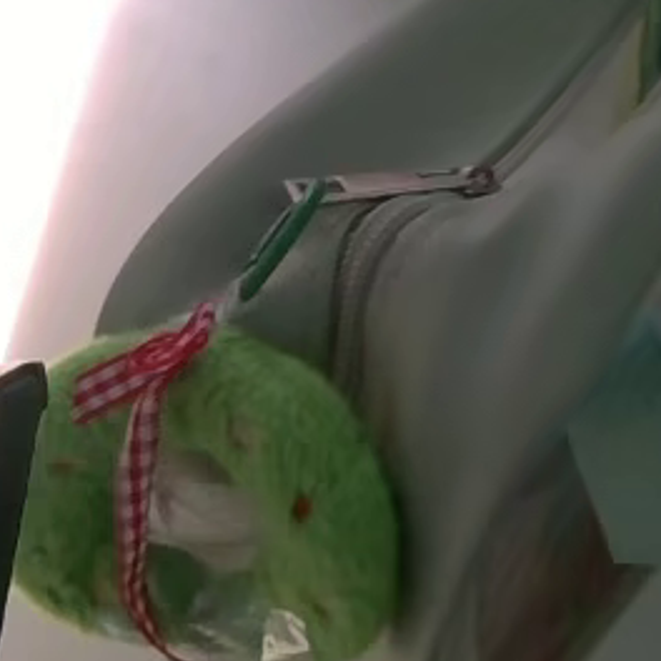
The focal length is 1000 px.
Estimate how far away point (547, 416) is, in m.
0.144
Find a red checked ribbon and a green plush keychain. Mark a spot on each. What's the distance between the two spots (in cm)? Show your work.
Red checked ribbon: pixel (141, 374), depth ≈ 14.9 cm
Green plush keychain: pixel (269, 562), depth ≈ 14.8 cm
Offset across the image ≈ 3.4 cm
Depth offset = 14.9 - 14.8 = 0.1 cm
Distance = √(offset across the image² + depth offset²) = √(3.4² + 0.1²) = 3.4 cm
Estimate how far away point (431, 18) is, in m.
0.213
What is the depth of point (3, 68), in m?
0.458
